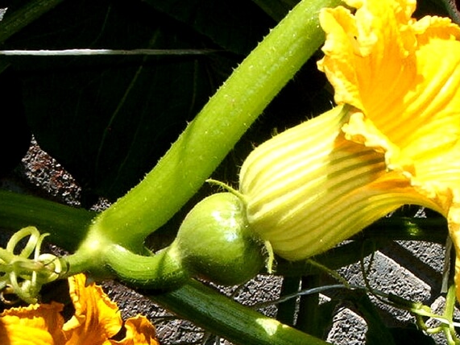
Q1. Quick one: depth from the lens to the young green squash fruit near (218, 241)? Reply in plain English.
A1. Roughly 51.4 centimetres from the viewpoint.

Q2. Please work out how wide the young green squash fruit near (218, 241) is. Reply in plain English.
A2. 3.2 centimetres or so.

